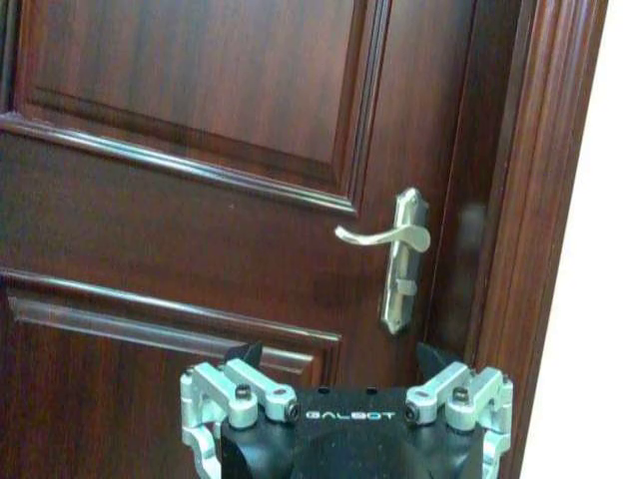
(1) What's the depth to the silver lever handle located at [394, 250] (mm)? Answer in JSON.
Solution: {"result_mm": 418}
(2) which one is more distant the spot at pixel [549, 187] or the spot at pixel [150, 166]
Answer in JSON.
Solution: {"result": "spot at pixel [150, 166]"}
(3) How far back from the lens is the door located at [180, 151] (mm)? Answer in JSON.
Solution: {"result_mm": 395}
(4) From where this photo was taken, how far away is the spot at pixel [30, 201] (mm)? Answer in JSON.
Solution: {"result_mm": 377}
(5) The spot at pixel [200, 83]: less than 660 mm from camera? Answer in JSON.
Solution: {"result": true}
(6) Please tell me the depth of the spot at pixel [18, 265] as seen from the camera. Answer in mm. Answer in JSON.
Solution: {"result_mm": 380}
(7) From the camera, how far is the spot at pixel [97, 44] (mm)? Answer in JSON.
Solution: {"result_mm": 376}
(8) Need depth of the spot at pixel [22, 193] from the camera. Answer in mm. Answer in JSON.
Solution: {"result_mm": 375}
